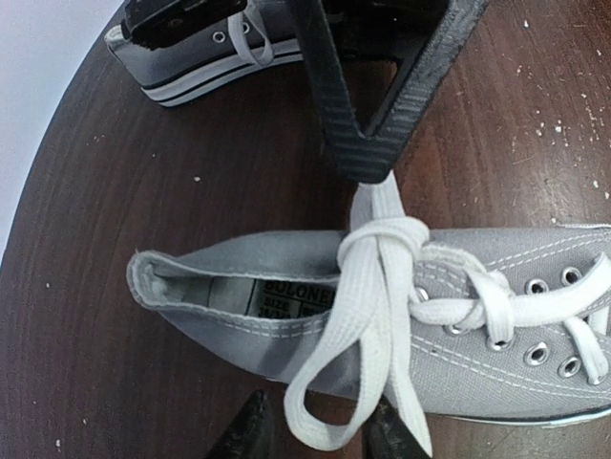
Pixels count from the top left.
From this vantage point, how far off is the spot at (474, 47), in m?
About 0.178 metres.

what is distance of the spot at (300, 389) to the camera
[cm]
8.0 centimetres.

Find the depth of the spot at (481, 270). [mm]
Roughly 88 millimetres.

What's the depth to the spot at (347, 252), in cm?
Looks like 8.8 centimetres.

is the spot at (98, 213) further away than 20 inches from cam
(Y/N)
N

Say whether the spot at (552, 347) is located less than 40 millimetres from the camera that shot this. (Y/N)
N

